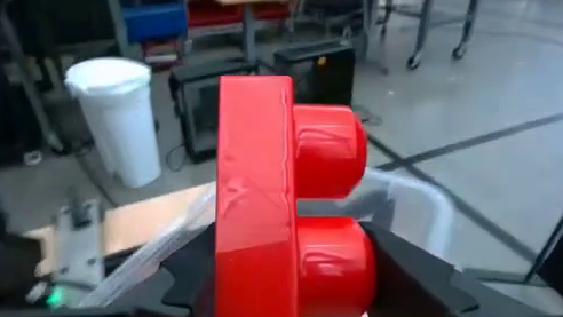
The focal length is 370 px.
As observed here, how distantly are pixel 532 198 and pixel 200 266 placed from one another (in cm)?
217.7

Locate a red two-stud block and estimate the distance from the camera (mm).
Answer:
[284, 229], 76 mm

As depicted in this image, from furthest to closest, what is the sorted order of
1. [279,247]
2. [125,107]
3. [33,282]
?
[125,107] → [33,282] → [279,247]

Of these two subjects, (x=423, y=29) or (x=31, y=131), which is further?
(x=423, y=29)

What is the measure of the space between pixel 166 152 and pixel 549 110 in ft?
8.687

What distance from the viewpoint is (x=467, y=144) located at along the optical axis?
2.292m

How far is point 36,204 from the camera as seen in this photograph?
1.828 m

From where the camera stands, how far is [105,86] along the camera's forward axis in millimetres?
1630

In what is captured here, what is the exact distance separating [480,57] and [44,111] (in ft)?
12.160

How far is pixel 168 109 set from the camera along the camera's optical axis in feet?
9.176

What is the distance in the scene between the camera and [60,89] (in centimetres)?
230.7

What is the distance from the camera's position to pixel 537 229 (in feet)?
5.453

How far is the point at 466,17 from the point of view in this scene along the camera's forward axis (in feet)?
11.897

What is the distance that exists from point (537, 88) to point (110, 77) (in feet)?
10.129

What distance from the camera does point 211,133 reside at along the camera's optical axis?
7.044ft

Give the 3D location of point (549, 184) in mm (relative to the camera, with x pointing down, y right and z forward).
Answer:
(137, 1372, 1936)

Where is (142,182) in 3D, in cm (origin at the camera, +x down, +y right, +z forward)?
(13.2, -76.3, 197.3)

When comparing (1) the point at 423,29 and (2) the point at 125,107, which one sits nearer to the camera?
(2) the point at 125,107
